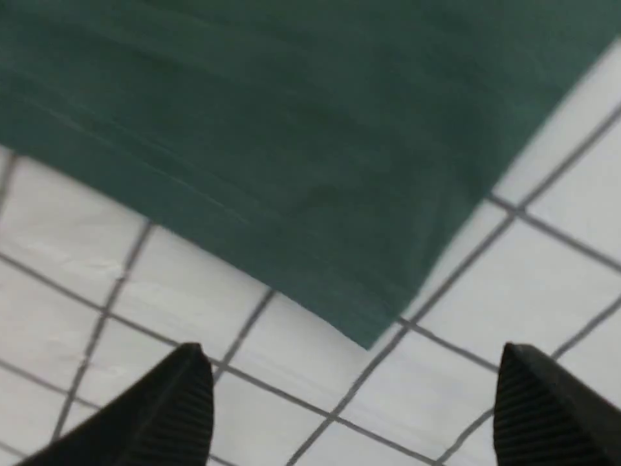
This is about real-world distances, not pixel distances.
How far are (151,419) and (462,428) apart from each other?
137 mm

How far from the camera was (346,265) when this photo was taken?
169 millimetres

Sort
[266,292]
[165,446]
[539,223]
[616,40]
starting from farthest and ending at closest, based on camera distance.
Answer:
[266,292], [539,223], [616,40], [165,446]

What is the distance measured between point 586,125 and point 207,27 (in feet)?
0.310

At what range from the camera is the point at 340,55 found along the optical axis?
143mm

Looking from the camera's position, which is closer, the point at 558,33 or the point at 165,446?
the point at 165,446

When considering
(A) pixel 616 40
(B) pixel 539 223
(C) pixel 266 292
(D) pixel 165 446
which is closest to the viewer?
(D) pixel 165 446

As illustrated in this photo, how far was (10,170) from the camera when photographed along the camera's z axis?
0.172 m

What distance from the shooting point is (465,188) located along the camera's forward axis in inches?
6.01

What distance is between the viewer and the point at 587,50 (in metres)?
0.130

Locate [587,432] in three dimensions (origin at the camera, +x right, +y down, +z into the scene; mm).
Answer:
(38, 28, 79)

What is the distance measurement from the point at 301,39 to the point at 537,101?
2.32 inches

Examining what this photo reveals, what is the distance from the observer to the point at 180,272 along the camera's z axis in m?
0.181

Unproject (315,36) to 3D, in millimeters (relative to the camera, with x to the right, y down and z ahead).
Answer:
(1, -47, 141)

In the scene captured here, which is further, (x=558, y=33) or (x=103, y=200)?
(x=103, y=200)

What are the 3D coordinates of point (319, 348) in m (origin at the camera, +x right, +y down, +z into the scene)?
(0.003, 0.038, 0.189)

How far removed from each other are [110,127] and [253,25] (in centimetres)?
4.9

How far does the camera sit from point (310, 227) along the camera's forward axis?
166mm

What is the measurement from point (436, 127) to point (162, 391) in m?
0.092

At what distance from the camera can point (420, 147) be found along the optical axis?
0.493 feet

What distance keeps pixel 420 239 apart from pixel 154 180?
2.99 inches

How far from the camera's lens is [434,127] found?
0.147 meters

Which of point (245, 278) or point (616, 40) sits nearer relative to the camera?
point (616, 40)
